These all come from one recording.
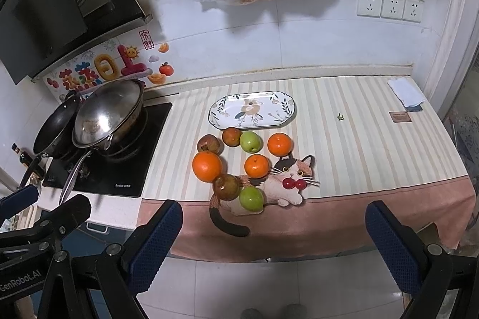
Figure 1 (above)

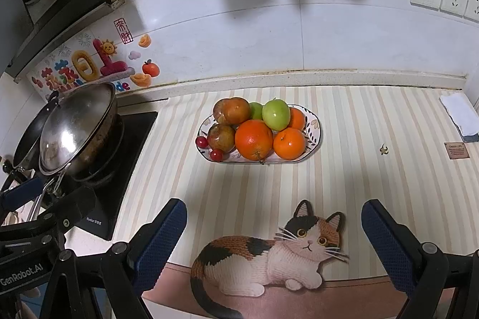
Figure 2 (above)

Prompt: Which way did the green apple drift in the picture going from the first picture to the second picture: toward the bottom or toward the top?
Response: toward the top

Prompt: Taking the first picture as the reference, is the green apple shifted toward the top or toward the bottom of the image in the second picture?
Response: toward the top

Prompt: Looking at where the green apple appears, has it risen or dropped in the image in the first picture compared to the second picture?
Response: dropped

